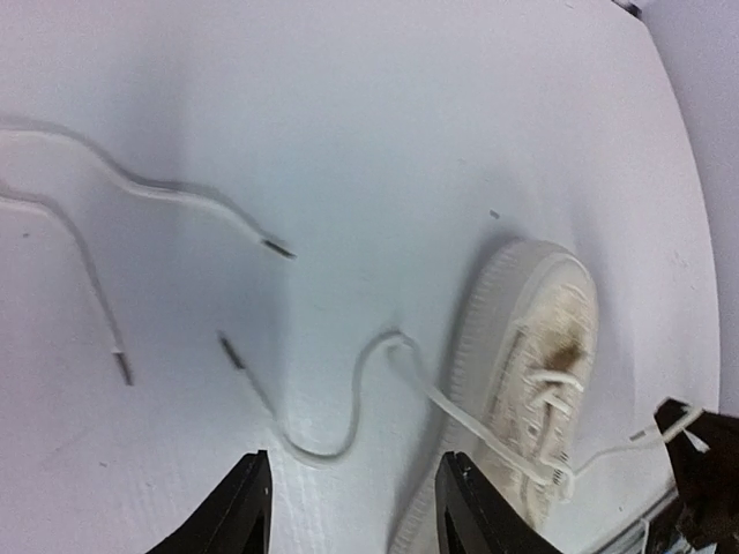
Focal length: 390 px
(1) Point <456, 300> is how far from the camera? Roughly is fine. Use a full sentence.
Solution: The camera is separated from point <456, 300> by 25 cm.
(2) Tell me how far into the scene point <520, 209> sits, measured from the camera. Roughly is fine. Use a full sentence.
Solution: Point <520, 209> has a depth from the camera of 28 cm.
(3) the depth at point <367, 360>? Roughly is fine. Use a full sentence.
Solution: The depth of point <367, 360> is 22 cm.
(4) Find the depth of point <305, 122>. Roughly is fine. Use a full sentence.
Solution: The camera's distance to point <305, 122> comes out to 23 cm.
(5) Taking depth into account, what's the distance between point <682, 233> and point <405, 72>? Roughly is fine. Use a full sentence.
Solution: In the real scene, point <682, 233> and point <405, 72> are separated by 41 cm, point to point.
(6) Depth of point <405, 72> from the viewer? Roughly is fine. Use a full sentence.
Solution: In camera coordinates, point <405, 72> has a depth of 26 cm.
